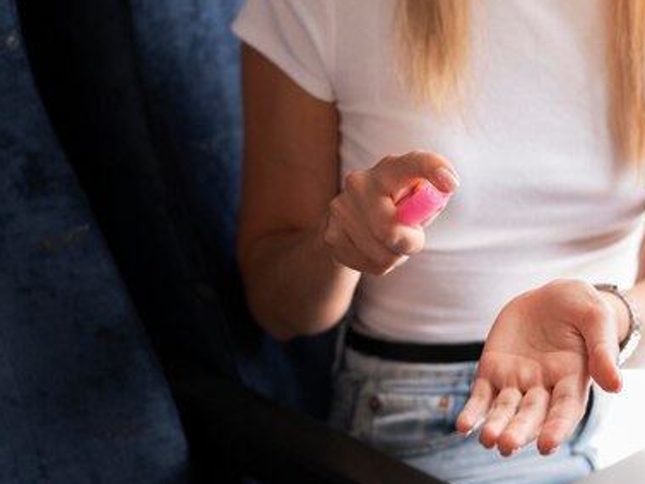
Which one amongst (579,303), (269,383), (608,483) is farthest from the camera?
(269,383)

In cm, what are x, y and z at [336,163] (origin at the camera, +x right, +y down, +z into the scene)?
(1, -8, 147)

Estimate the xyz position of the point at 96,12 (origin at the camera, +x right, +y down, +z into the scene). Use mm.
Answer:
(-216, -220, 1421)

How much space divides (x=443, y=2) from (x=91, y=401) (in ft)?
1.71

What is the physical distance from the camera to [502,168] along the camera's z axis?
140cm

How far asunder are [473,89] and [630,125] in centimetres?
16

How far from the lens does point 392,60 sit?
1397 millimetres

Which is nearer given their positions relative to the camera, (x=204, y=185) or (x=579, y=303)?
(x=579, y=303)

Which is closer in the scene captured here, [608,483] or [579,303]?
[579,303]

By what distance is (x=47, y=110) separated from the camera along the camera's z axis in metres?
1.52

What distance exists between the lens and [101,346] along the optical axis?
145 centimetres

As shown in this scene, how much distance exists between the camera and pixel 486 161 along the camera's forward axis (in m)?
1.40

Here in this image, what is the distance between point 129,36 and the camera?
144 centimetres

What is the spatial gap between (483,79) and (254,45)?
22cm

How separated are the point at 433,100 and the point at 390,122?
5 cm

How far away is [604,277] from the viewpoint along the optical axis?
4.96 feet

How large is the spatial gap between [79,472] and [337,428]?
0.86 ft

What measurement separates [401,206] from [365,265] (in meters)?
0.09

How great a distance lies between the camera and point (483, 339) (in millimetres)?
1474

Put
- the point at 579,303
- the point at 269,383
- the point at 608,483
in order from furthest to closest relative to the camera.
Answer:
the point at 269,383
the point at 608,483
the point at 579,303

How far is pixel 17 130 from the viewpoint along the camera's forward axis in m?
1.37

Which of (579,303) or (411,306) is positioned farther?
(411,306)

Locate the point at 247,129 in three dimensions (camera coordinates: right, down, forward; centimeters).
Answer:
(-7, -11, 145)
